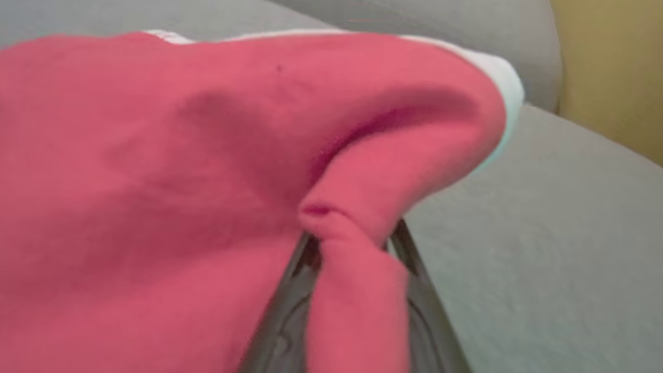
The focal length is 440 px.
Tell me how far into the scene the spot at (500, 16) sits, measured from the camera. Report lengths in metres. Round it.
0.47
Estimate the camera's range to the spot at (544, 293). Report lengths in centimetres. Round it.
20
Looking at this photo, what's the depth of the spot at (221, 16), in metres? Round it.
0.27
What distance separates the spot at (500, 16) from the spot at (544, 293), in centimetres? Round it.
37
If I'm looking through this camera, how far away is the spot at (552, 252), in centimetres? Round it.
22
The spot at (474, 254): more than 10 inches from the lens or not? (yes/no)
no
